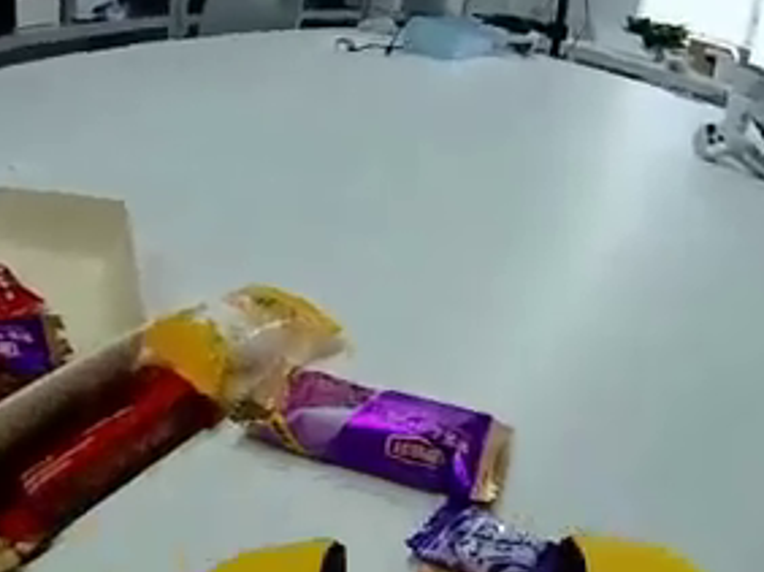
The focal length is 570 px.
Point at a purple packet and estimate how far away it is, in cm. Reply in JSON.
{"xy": [407, 437], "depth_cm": 17.1}
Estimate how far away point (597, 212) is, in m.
0.433
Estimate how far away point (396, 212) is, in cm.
36.5
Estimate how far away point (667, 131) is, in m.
0.870
